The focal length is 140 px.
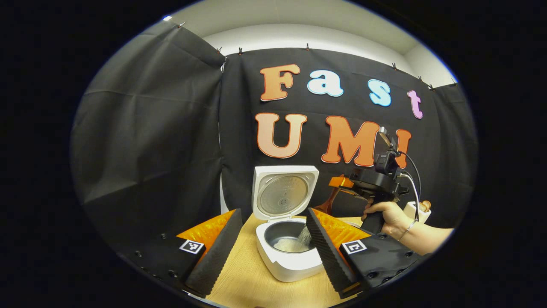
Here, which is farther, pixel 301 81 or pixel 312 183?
pixel 301 81

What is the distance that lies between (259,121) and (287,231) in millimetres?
679

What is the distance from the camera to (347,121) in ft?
2.204

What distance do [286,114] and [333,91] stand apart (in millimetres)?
326

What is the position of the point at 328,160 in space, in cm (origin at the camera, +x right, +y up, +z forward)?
(30.4, -3.1, 72.5)

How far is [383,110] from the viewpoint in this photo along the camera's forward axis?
589 millimetres

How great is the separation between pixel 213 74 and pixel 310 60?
0.666m

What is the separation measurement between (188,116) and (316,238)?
77.2cm

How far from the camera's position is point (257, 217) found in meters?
0.382

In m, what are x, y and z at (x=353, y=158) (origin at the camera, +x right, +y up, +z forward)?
(0.452, -0.020, 0.691)

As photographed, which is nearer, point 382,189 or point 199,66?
point 382,189

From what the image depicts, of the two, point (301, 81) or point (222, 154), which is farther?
point (222, 154)

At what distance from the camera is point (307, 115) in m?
0.727

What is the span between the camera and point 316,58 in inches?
25.92

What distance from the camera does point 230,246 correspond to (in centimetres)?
9.8

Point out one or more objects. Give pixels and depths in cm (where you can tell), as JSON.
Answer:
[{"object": "spoon", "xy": [330, 201]}, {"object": "chopstick holder", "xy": [416, 210]}, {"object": "rice cooker", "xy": [288, 253], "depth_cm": 30.1}]

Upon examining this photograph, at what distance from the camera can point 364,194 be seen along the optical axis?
0.713 ft

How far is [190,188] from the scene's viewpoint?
0.652m
